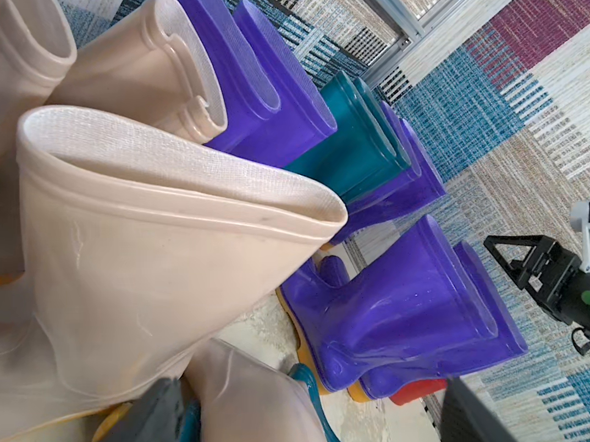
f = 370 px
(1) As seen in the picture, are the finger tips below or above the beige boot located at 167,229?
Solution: Below.
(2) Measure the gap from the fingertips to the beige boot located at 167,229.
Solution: 10.6 cm.
